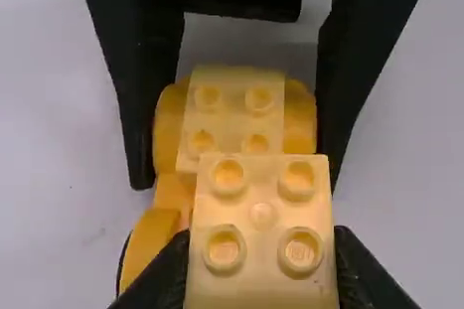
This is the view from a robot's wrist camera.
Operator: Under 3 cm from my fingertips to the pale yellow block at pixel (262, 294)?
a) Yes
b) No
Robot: a
